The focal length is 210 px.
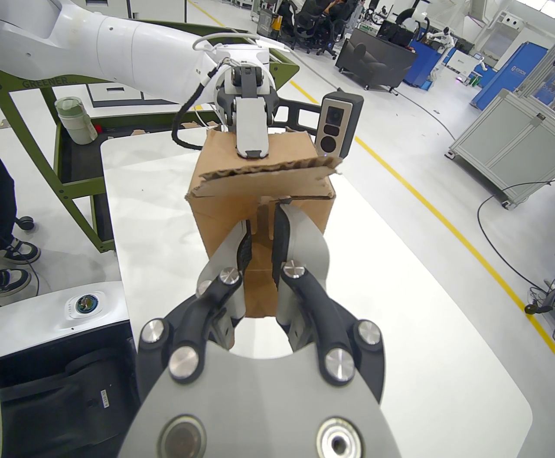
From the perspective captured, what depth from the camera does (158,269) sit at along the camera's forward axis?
36.6 cm

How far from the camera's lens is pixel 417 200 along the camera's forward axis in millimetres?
1775

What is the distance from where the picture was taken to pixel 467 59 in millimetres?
4285

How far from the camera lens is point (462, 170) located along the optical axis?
235.6 centimetres

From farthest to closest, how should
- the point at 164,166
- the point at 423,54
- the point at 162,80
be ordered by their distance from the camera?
the point at 423,54, the point at 164,166, the point at 162,80

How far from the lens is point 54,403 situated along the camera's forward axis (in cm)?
42.7

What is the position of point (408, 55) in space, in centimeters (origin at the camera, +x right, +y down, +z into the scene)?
(241.6, -279.0, 313.7)

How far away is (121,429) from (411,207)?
210.3cm

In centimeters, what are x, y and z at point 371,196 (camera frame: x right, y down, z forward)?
(88.2, -21.7, 167.4)

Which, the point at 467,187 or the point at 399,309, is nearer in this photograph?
the point at 399,309

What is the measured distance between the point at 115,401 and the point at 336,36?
5.57m

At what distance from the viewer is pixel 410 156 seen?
2.25m

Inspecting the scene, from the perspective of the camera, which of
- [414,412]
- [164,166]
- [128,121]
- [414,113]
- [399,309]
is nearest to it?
[414,412]

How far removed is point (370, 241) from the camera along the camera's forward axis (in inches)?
19.37

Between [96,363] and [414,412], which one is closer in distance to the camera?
[414,412]

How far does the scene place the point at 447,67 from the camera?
16.392 feet

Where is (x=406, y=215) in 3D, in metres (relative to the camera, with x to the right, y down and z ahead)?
(1.156, -0.058, 1.619)

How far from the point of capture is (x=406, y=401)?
31.4 centimetres

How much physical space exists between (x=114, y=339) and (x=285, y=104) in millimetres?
679

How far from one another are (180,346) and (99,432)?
66.6 centimetres

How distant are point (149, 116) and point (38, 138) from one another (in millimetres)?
1196

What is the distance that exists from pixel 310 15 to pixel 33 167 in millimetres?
4655

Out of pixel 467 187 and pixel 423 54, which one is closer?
pixel 467 187
